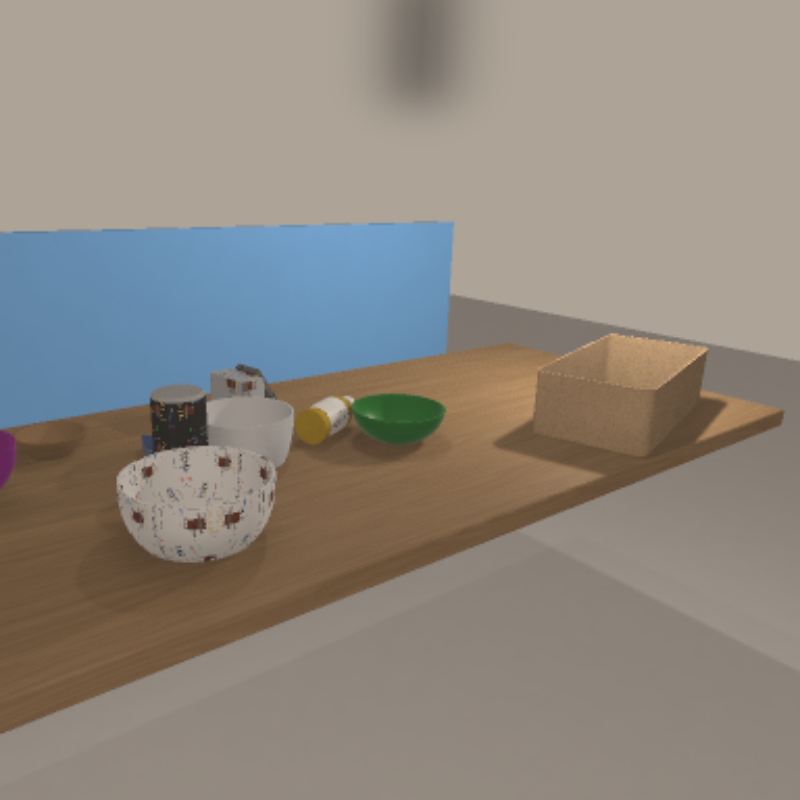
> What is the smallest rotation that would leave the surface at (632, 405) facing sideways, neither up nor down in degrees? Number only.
0
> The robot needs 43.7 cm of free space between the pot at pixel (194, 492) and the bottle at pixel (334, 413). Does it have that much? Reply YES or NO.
NO
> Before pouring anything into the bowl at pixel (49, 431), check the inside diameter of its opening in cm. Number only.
8.8
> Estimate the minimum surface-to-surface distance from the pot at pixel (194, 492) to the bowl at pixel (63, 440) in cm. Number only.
20.5
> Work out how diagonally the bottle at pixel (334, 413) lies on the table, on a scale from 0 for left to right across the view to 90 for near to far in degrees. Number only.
68
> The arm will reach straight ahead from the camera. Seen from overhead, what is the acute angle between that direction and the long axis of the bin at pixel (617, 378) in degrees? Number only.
32
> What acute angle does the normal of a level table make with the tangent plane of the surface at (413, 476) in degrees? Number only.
90
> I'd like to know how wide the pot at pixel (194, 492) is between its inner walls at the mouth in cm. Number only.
15.9
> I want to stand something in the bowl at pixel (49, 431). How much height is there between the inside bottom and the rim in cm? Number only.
2.8
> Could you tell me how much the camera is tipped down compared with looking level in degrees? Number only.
17
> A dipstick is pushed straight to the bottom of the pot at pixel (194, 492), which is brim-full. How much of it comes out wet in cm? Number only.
6.7
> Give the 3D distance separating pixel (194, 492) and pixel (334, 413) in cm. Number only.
28.0
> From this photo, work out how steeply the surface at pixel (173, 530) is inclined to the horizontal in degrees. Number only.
83
